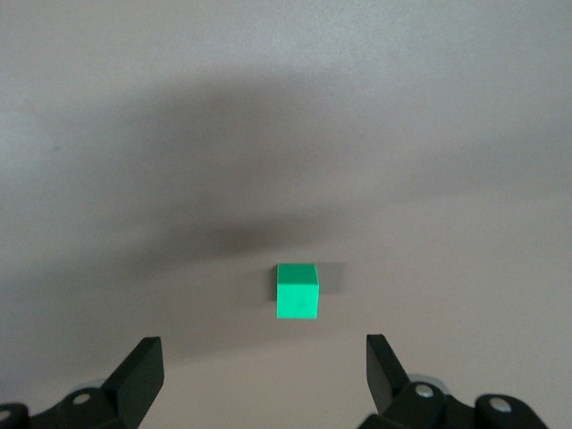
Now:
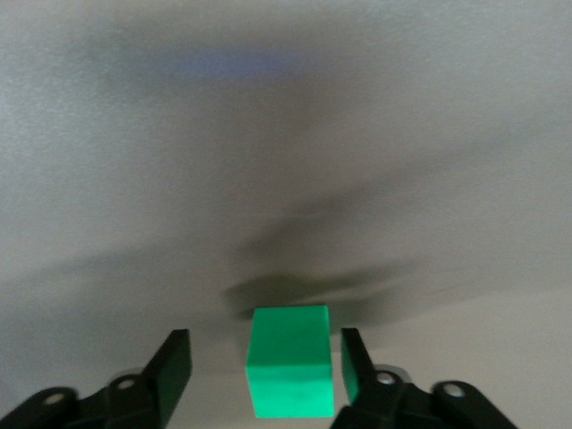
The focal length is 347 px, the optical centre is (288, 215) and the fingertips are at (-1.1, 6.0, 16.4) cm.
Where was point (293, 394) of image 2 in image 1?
[298, 302]
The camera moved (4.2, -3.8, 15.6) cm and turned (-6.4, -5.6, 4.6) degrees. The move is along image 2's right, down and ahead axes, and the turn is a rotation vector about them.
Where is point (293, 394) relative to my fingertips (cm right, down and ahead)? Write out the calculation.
In image 1: (298, 302)
Lens distortion: small
Corrected for the turn = (298, 302) rotated by (6.4, 5.6, -4.6) degrees = (337, 260)
Disparity in y = 260 − 394 = -134 px
Pixels from centre = 260 − 215 = 45 px
Depth = (focal length × move down − pixels from centre × move ahead) ÷ disparity = (347 × (-3.8) − 45 × 15.6) ÷ (-134) = (-1318.6 − 702) ÷ (-134) = -2020.6 ÷ (-134) = 15.1 cm
Right of the camera = (x − centre x) × depth ÷ focal length = (293 − 288) × 15.1 ÷ 347 = 0.2 cm
Down from the camera = (y − centre y) × depth ÷ focal length = (394 − 215) × 15.1 ÷ 347 = 7.8 cm
From the fingertips = (right, down, depth) − fingertips = (0.2, 7.8, 15.1) − (-1.1, 6.0, 16.4) = (1.3, 1.8, -1.3) cm
Is that point where the fingertips would close? maybe
